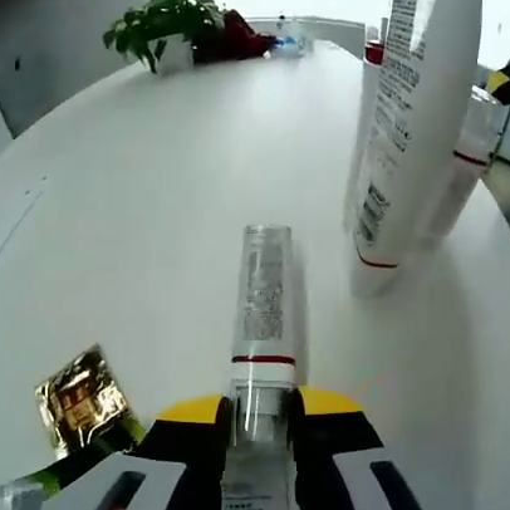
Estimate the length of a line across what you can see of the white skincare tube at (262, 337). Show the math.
Physical size: about 2.7 cm
Opposite edges: (234, 337), (293, 337)
Size in the image = 293 - 234 = 59 px
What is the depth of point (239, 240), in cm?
18.6
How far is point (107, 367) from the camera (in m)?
0.138
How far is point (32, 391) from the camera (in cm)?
12.8
